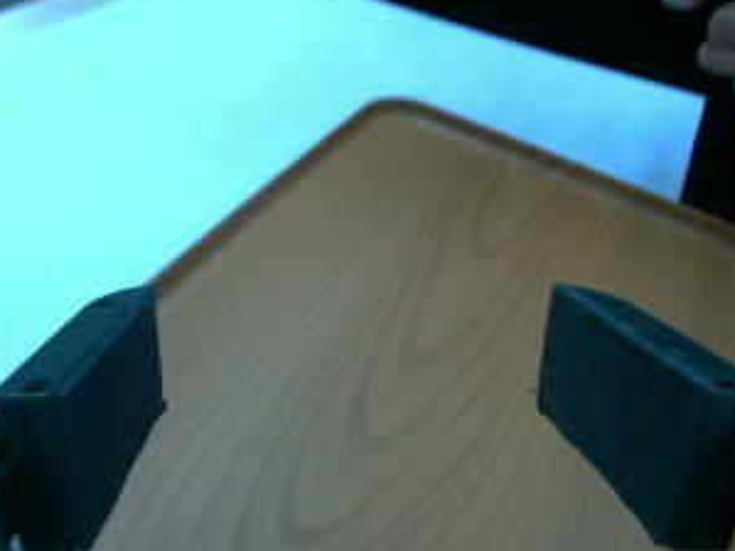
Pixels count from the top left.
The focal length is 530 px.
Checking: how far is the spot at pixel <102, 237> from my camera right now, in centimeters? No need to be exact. 28 centimeters or so.
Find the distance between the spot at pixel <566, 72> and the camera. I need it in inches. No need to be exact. I'd estimate 20 inches.
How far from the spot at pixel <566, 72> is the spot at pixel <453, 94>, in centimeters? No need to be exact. It comes to 12 centimeters.
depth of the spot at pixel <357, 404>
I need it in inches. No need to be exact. The spot at pixel <357, 404> sits about 9 inches away.
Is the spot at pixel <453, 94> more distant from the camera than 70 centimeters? No.
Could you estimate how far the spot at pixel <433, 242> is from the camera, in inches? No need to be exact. It's 12 inches away.
